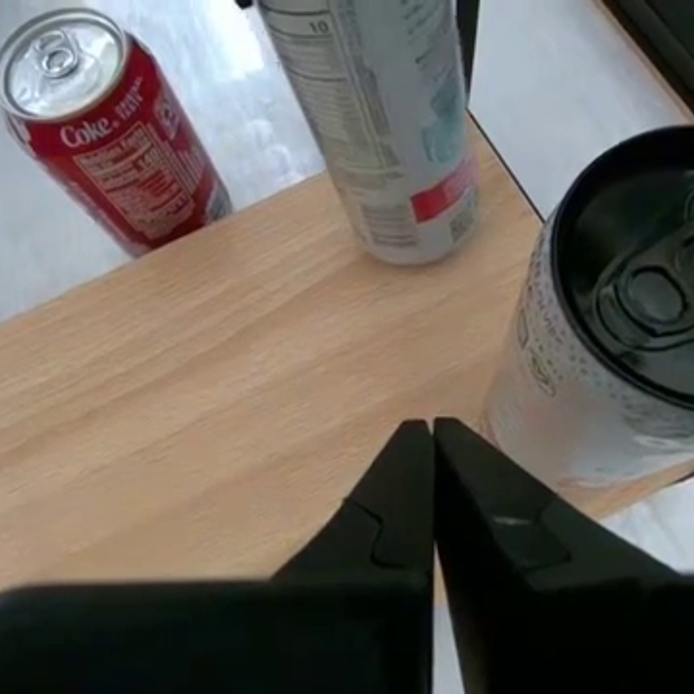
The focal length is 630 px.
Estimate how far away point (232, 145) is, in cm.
37.1
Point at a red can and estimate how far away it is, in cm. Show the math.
Location: (99, 124)
Edge pixels: (45, 166), (173, 91)
Size in the image = √((173 - 45)² + (166 - 91)²) = 148 px
Physical size ≈ 5.9 cm
Distance from the camera = focal length × physical size / size in the image = 630 × 5.9 / 148 = 25.1 cm
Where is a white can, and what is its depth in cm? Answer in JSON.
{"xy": [374, 60], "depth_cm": 17.1}
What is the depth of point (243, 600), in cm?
3.5
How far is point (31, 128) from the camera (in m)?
0.235
